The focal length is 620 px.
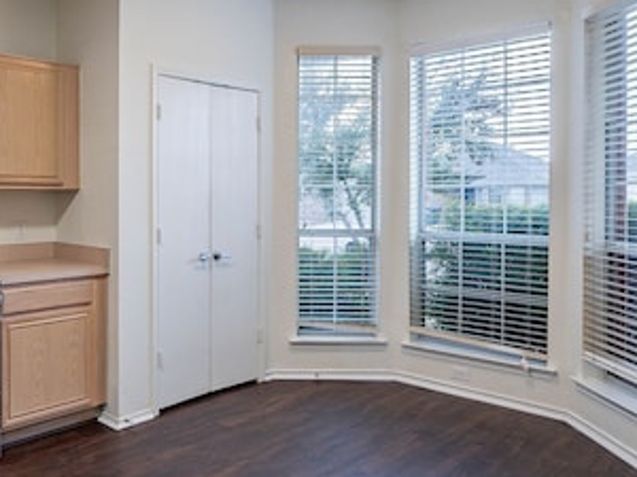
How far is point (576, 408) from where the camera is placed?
157 inches

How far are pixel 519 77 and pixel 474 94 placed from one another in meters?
0.28

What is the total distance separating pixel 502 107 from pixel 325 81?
3.88 feet

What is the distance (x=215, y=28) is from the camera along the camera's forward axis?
12.8 ft

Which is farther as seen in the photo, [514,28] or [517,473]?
[514,28]

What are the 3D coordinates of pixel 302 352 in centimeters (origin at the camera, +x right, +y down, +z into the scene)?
(-14, 82, 459)

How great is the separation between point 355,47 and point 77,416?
120 inches

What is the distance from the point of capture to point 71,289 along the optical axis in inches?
132

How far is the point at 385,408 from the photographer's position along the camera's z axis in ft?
13.3

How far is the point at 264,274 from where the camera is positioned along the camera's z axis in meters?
4.42

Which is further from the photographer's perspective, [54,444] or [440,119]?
[440,119]

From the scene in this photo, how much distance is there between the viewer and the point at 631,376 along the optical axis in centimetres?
350

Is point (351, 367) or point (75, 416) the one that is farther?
point (351, 367)

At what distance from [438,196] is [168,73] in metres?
1.99

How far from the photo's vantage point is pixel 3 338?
119 inches

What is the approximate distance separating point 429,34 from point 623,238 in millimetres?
1784

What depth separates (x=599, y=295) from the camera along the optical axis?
3.76m

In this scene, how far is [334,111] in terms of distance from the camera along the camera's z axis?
177 inches

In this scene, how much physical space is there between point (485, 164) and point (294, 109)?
52.3 inches

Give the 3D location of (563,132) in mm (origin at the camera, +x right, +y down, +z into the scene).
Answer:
(1406, -638, 3935)

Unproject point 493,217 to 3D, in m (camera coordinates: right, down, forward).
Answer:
(1.08, -0.15, 4.21)
